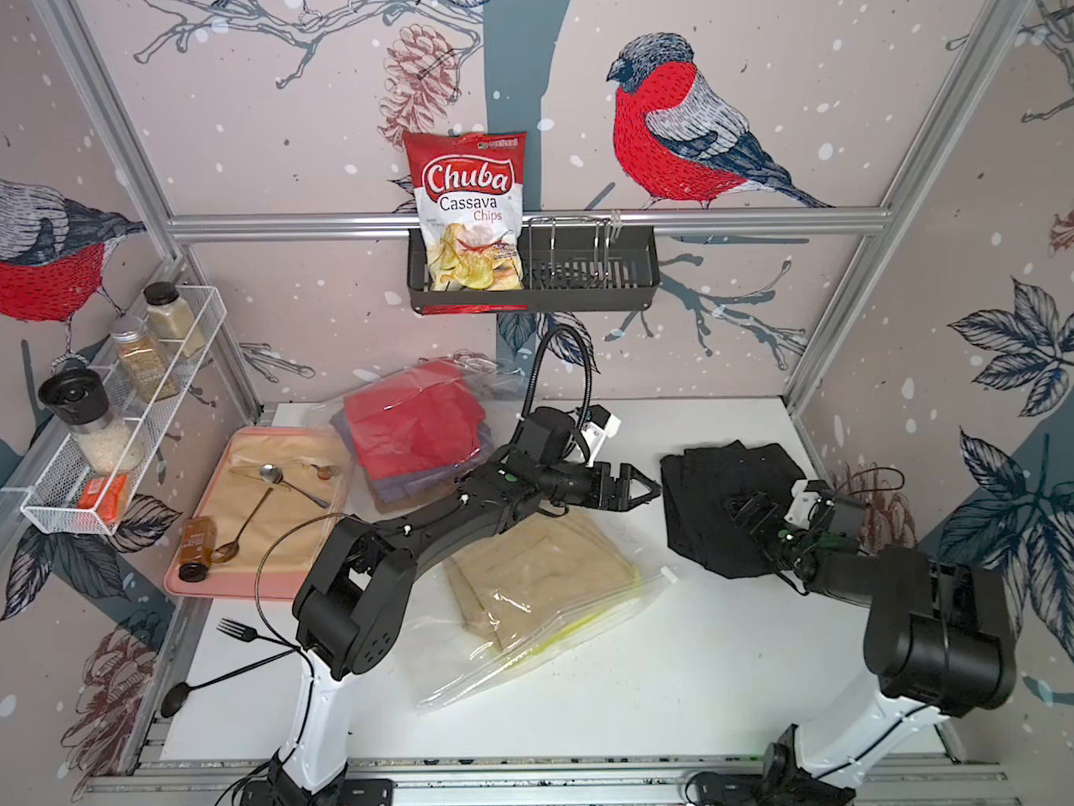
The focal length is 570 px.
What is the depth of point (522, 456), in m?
0.73
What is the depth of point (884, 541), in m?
1.00
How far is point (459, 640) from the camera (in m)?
0.90
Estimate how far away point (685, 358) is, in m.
1.22
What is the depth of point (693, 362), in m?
1.23
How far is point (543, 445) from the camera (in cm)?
71.1
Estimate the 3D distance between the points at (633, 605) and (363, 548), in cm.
52.9
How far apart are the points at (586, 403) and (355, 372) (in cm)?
61.3
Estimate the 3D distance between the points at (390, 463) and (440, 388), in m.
0.18
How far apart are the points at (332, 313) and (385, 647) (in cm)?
77.2
